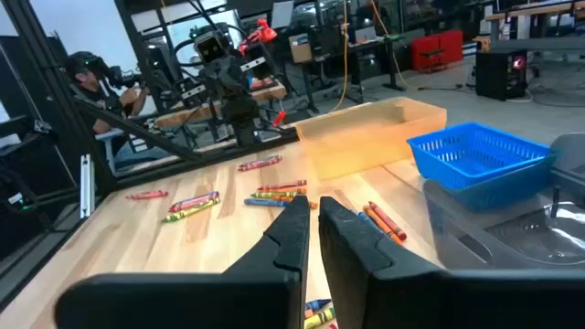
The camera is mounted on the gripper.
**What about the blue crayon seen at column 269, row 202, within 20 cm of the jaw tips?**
nope

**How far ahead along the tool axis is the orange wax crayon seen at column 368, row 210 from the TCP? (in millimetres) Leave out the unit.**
256

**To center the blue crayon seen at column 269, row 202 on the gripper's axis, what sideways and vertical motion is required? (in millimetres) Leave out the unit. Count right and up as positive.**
[-48, -179]

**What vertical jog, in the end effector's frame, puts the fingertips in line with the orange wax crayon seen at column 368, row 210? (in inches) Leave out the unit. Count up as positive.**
-5.7

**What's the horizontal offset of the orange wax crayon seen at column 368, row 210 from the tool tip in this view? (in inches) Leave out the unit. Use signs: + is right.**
3.7

